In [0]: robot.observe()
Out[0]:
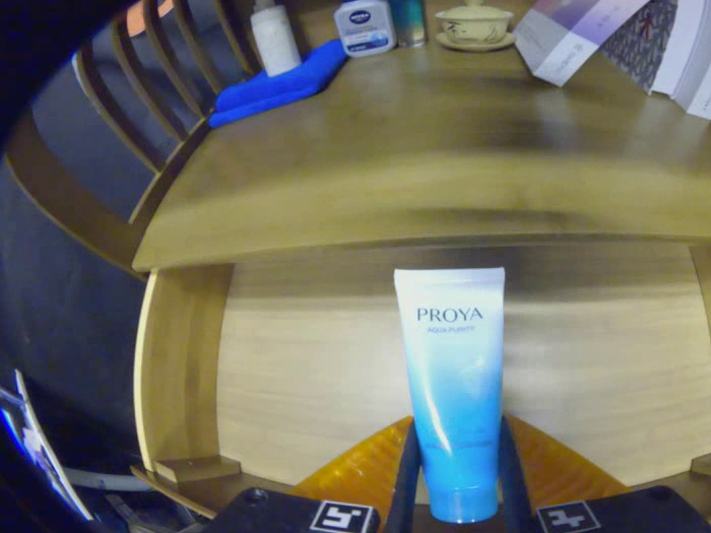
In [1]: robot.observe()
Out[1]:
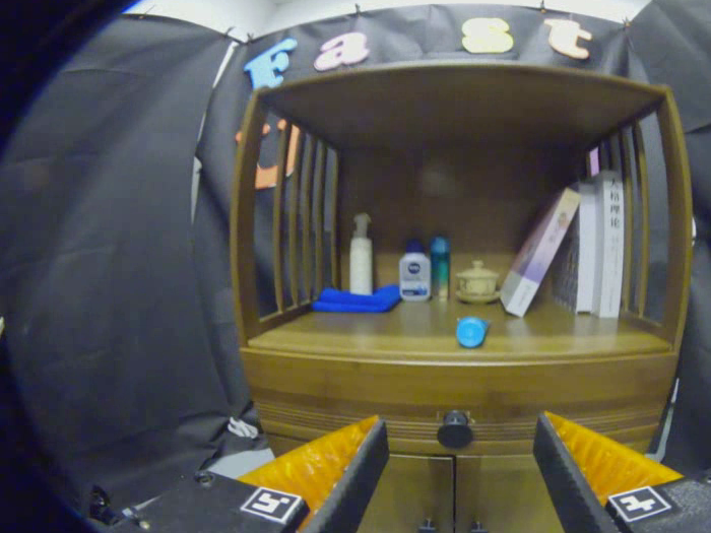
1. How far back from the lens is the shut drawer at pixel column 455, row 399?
The depth is 30.8 centimetres.
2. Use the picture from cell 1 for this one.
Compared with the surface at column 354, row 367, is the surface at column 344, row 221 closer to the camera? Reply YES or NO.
NO.
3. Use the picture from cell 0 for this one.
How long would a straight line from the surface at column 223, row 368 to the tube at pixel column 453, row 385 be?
27.1 centimetres or so.
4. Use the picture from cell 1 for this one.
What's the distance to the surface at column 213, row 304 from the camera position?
115.6 centimetres or so.
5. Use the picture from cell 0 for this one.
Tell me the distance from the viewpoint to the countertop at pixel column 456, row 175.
It's about 17.7 centimetres away.
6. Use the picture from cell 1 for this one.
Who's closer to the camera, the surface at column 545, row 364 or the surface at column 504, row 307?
The closer one is the surface at column 545, row 364.
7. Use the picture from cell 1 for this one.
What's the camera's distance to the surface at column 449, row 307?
55.9 centimetres or so.
